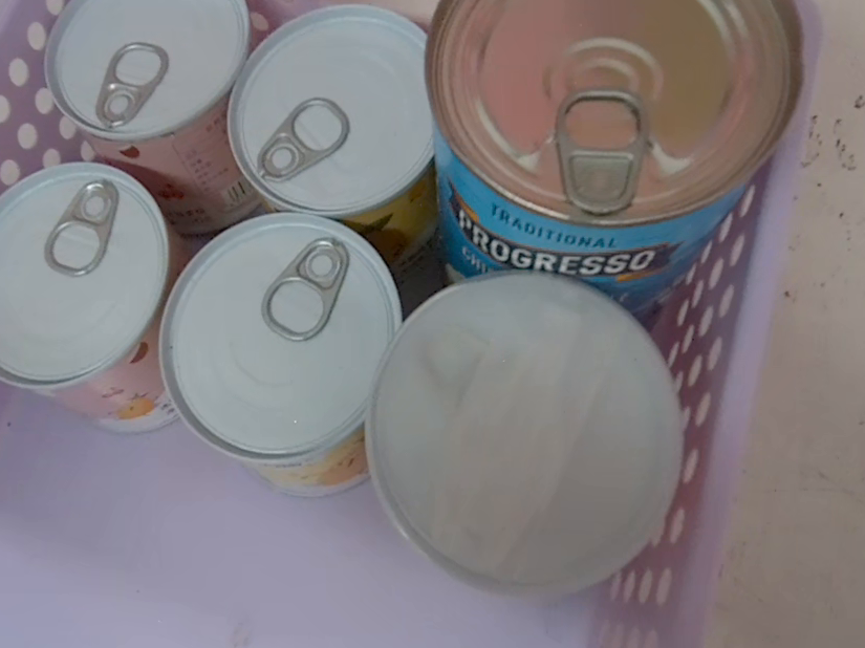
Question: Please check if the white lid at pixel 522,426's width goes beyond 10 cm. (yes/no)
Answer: no

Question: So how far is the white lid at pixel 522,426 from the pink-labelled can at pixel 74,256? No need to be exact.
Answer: ~16 cm

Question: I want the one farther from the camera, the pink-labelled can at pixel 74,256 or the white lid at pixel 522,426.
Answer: the pink-labelled can

